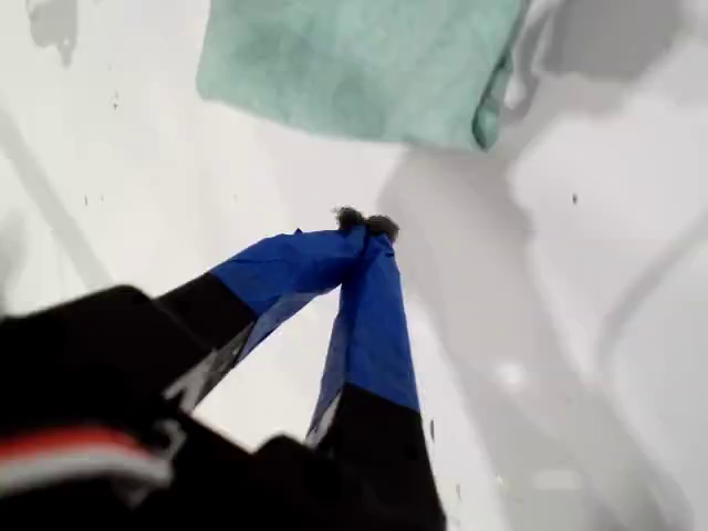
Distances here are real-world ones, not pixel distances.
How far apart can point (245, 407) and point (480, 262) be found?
0.19 meters

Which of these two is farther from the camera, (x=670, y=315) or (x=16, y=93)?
(x=16, y=93)

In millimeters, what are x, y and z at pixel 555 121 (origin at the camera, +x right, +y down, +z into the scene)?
(86, -61, 230)

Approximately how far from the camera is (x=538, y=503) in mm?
256

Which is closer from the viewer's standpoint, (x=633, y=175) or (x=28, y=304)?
(x=633, y=175)

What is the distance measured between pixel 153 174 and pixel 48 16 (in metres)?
0.15

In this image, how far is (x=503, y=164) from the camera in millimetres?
248

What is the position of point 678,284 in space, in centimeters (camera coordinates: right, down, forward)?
(12.8, 0.7, 21.3)

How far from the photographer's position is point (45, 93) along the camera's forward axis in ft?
1.38

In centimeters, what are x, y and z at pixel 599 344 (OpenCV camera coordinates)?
(10.5, 3.4, 23.2)

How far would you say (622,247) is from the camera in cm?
22.1

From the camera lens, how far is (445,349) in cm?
27.1

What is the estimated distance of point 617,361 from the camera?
229mm

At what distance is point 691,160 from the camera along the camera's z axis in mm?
204

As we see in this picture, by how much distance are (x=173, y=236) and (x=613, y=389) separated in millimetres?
279

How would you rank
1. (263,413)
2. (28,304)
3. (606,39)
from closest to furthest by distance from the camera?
1. (606,39)
2. (263,413)
3. (28,304)

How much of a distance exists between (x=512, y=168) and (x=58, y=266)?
14.79 inches

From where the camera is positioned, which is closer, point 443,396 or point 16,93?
point 443,396

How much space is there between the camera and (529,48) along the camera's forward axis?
0.752 ft

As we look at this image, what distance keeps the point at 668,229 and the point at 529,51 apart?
92mm

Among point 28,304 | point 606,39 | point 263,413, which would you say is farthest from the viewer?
point 28,304

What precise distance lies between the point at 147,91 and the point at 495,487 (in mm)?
316

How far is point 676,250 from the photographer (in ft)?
0.69
